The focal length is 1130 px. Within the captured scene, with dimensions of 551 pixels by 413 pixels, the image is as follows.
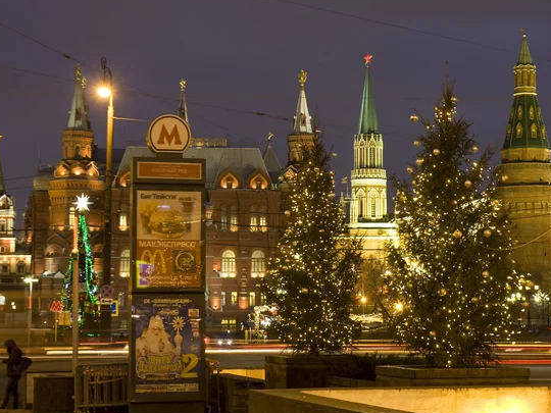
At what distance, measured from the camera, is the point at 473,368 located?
16.6 meters

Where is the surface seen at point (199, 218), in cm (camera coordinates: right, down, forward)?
(-135, 22, 1998)

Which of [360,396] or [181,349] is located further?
[181,349]

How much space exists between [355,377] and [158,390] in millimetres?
3363

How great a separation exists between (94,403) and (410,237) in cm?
625

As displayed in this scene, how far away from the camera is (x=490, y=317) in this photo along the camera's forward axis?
1700cm

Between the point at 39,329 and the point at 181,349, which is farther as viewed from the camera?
the point at 39,329

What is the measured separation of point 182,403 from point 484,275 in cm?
573

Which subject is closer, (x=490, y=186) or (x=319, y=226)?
(x=490, y=186)

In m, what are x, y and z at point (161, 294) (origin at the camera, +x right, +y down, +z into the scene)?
(-1.97, 1.52, 19.53)

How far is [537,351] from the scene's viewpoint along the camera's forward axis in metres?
47.8

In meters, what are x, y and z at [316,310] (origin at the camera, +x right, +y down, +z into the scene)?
(0.83, 2.08, 22.54)

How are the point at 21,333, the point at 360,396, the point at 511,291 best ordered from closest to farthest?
the point at 360,396 → the point at 511,291 → the point at 21,333

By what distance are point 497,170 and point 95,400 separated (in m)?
7.86

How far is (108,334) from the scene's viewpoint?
151 feet

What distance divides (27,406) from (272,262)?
19.2 feet

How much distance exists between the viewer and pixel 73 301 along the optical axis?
23.6 metres

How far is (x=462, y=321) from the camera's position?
17003mm

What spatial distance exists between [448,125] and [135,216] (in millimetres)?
5667

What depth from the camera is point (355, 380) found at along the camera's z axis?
17988mm

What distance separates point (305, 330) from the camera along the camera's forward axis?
22291 millimetres

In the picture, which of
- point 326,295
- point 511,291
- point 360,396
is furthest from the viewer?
point 326,295

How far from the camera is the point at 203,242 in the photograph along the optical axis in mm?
19769
